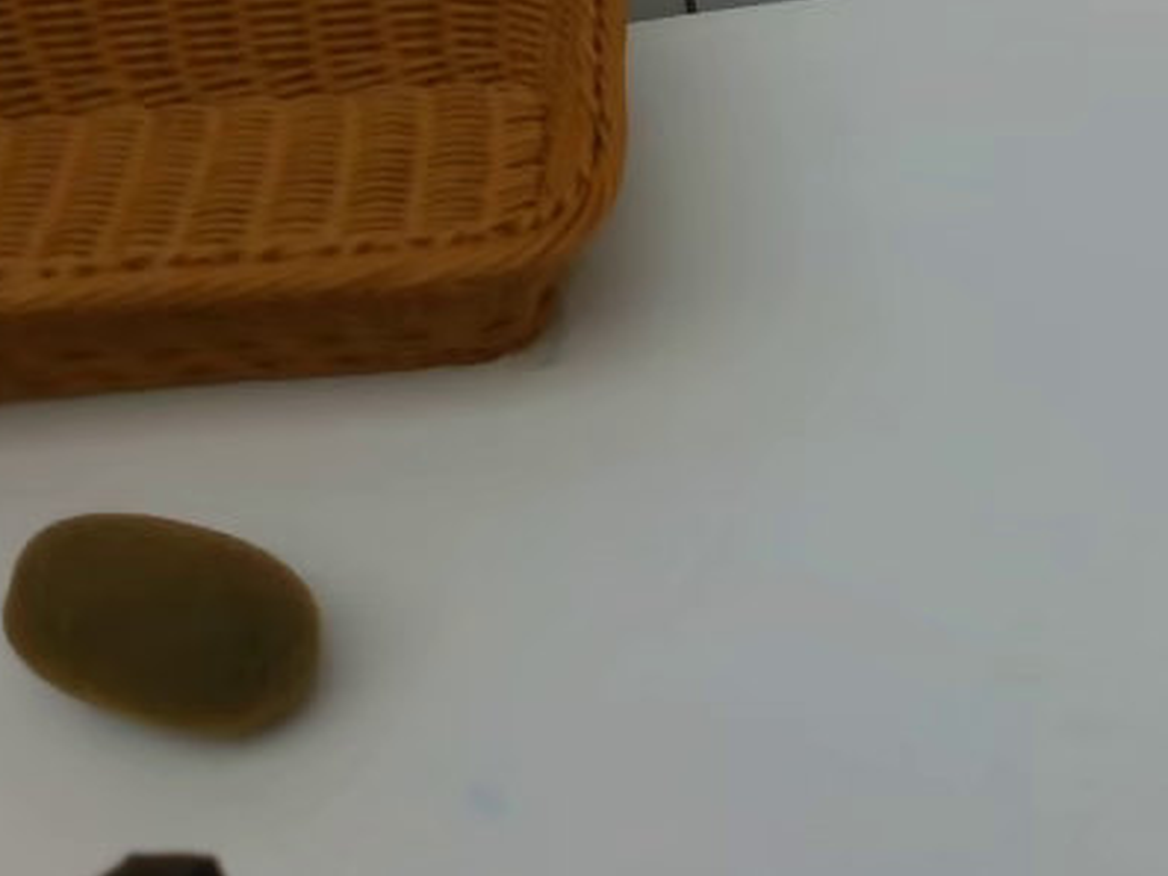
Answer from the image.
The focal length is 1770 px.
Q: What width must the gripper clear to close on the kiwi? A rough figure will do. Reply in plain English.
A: To fit around the kiwi, the fingers should spread 5 cm.
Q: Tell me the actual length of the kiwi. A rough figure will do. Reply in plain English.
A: Along its longest axis, the kiwi measures 8 cm.
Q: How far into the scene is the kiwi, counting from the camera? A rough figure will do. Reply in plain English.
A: The image puts the kiwi at a depth of 43 cm.
